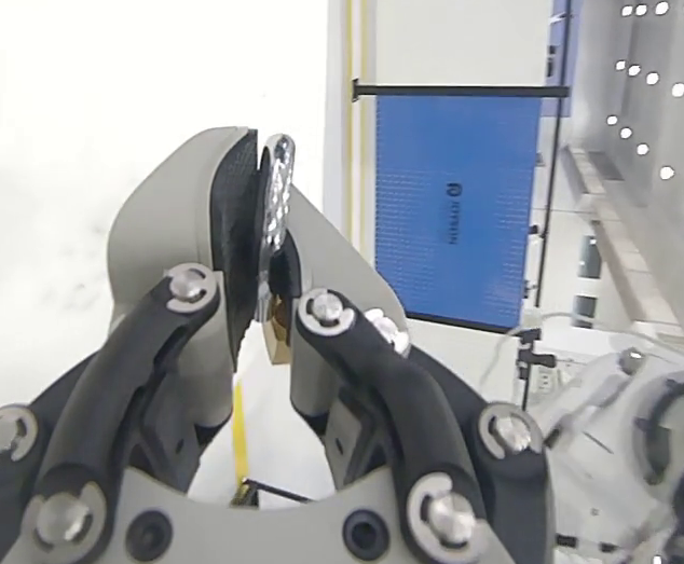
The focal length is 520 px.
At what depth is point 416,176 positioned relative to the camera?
3437 millimetres

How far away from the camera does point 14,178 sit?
203 millimetres

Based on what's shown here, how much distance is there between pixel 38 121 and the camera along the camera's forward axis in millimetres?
207

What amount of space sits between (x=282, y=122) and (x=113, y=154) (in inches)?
10.16

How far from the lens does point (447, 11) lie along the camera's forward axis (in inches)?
112.47

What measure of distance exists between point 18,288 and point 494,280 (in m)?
3.63

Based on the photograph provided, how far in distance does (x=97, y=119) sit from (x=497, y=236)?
3.44 metres

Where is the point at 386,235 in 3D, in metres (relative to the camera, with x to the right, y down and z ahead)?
(0.315, -0.329, 3.721)

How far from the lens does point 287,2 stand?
0.45 metres

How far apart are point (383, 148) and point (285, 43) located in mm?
3035

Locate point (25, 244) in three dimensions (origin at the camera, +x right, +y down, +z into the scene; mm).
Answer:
(-143, -15, 218)

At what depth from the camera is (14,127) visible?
0.20m

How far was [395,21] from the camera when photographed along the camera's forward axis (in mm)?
2962

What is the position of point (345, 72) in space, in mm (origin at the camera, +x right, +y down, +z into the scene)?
(39, -1303, 3110)

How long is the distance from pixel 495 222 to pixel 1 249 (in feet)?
11.30

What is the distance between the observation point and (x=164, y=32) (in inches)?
10.96

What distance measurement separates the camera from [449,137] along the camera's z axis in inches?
127.77
